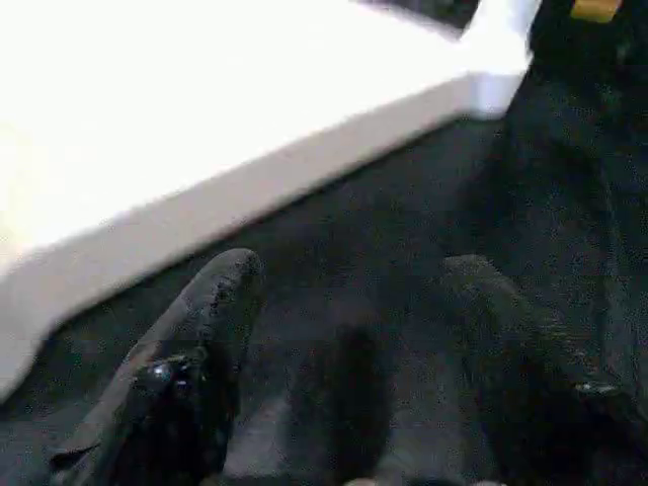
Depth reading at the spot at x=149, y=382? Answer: 2.4 inches
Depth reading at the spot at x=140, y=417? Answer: 2.2 inches
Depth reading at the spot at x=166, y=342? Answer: 2.6 inches
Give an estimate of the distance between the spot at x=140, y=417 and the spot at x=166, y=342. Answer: 0.5 inches
